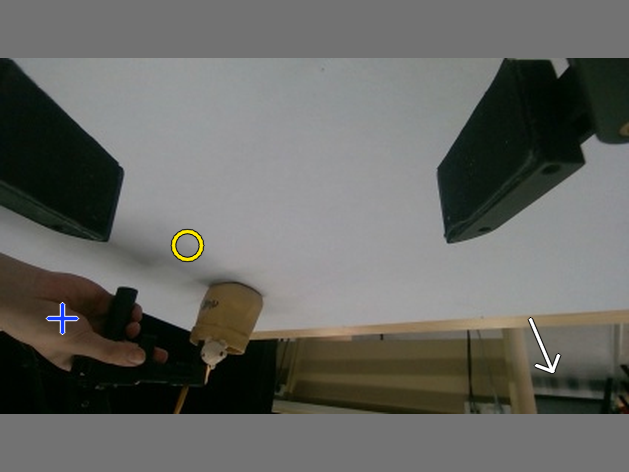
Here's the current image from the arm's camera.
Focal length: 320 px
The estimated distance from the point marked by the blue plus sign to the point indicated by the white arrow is 359 centimeters.
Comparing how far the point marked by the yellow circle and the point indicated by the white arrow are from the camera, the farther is the point indicated by the white arrow.
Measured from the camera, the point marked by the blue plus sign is 33 centimeters away.
